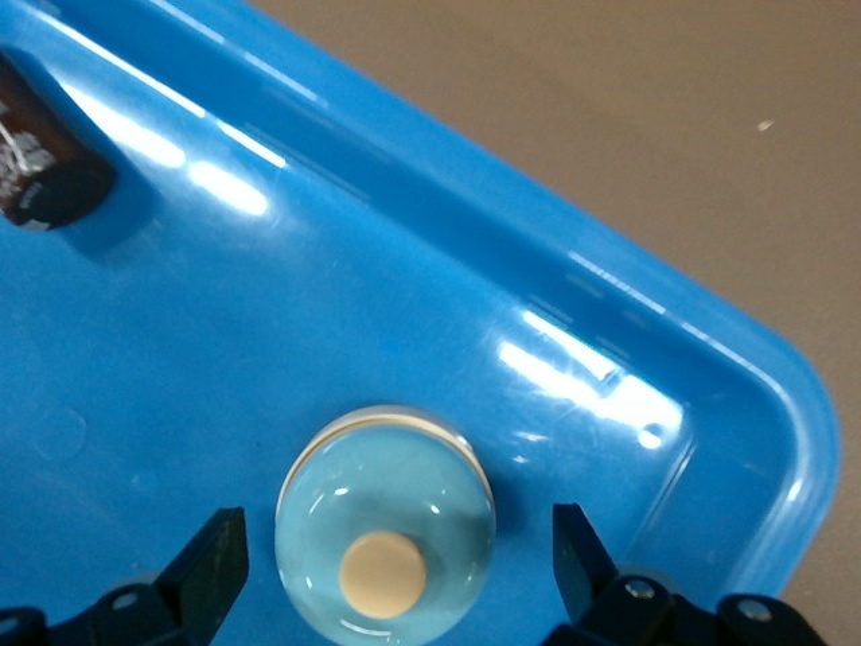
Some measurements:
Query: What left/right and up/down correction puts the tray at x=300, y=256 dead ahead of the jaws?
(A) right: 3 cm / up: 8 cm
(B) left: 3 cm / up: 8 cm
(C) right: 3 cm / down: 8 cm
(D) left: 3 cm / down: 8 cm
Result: (B)
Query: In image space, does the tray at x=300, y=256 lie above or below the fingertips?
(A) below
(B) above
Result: (B)
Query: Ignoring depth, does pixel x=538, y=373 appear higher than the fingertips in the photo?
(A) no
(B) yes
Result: (B)
